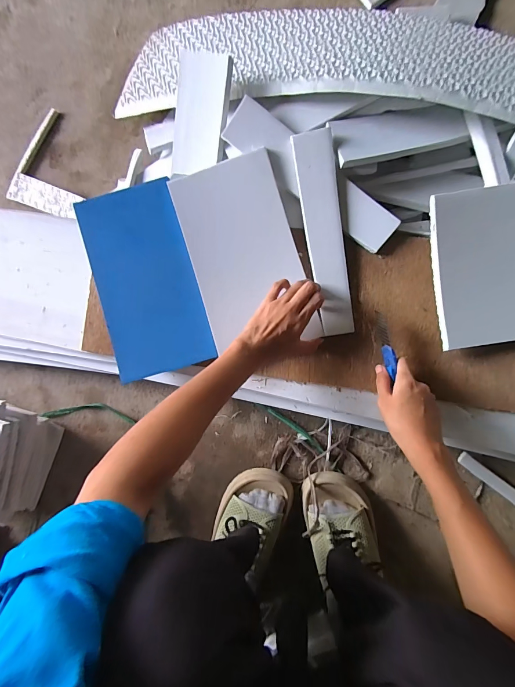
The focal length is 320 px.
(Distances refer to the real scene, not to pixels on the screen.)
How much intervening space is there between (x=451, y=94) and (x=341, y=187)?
0.166 m

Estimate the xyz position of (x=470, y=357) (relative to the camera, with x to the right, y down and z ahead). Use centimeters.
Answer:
(29.0, 1.9, 44.0)

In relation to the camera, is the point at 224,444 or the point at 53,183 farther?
the point at 53,183

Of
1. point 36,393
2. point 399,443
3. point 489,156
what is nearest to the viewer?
point 399,443

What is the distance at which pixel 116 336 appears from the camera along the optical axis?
1.606 ft

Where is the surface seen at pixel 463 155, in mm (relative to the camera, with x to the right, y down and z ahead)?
(301, -275, 473)

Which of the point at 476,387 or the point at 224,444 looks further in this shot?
the point at 224,444

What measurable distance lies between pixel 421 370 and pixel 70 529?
1.432 ft

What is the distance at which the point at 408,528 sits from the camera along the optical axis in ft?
1.659

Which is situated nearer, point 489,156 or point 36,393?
point 489,156

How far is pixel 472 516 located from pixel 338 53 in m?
0.599

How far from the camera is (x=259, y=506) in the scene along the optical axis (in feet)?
1.649

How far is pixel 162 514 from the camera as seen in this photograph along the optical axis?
559mm

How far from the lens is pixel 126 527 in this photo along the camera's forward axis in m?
0.224

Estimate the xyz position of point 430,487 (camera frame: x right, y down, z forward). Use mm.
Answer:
(179, 149, 334)

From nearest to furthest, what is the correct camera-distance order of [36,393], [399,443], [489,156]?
[399,443], [489,156], [36,393]

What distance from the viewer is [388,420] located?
0.379 meters

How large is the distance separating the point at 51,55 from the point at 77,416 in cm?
77.9

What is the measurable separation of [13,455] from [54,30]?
887mm

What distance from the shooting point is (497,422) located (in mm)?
436

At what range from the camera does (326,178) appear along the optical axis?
0.455m

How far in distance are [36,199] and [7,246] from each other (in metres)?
0.139

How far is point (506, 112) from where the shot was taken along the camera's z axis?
1.320 feet
